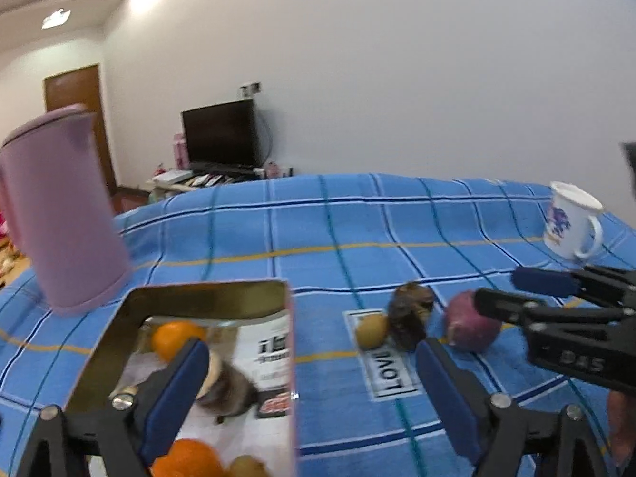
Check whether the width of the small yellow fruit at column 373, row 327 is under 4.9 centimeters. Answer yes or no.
yes
